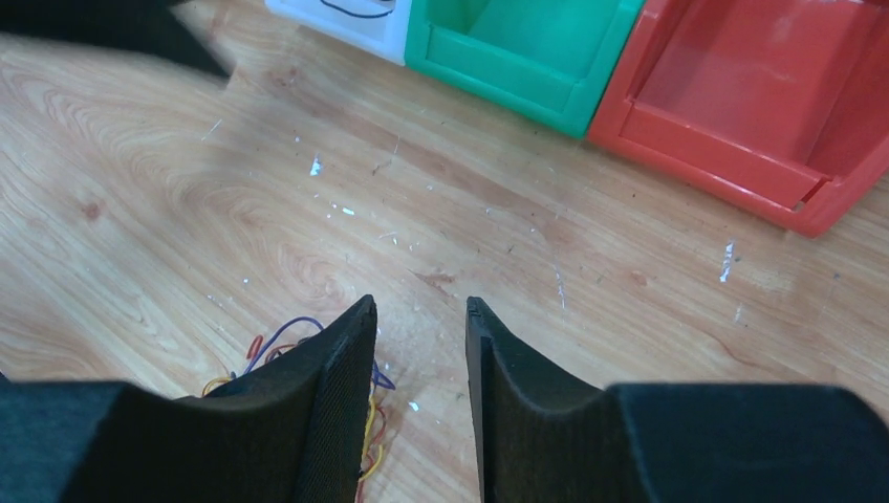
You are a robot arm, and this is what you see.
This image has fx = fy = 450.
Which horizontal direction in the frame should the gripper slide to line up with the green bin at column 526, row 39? right
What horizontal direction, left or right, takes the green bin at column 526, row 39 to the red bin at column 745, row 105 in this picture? right
